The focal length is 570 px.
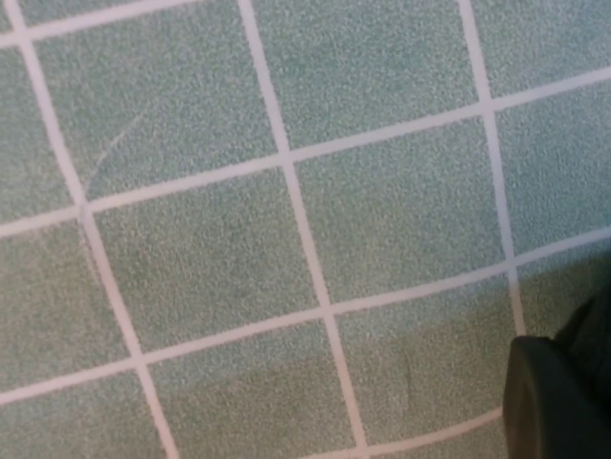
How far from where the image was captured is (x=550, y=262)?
0.141m

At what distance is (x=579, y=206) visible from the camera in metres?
0.138

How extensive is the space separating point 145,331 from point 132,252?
0.020 meters

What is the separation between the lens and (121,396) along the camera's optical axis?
0.144 m

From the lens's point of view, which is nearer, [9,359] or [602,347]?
[602,347]

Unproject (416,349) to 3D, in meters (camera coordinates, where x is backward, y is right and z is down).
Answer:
(-0.145, 0.028, 0.031)

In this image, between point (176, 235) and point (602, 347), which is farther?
point (176, 235)

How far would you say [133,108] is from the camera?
129 millimetres

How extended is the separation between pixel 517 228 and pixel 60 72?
11.0 centimetres

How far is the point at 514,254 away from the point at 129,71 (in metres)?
0.099

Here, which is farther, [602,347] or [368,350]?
[368,350]

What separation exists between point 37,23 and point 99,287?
0.191 feet

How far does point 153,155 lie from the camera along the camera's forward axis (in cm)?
13.1

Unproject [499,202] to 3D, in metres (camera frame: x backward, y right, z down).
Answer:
(-0.137, 0.047, -0.007)

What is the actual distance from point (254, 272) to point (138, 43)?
56mm

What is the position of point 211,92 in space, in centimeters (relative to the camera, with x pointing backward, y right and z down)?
(-12.9, -2.1, -3.0)

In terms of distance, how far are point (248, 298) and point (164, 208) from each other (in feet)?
0.095

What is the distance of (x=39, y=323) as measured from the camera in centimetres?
13.9

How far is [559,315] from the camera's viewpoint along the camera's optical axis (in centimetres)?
14.4

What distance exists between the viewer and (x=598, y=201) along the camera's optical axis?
0.138m

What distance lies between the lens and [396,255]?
0.139 metres
